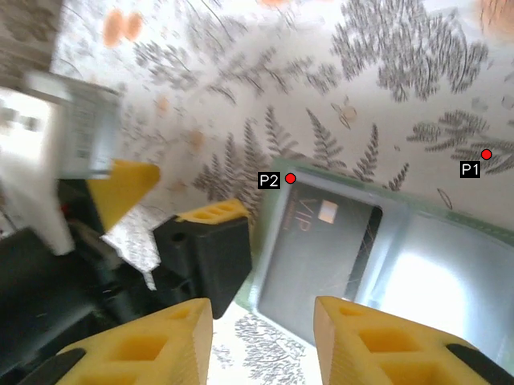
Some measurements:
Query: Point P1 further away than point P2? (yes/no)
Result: no
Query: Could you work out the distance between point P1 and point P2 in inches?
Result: 4.0
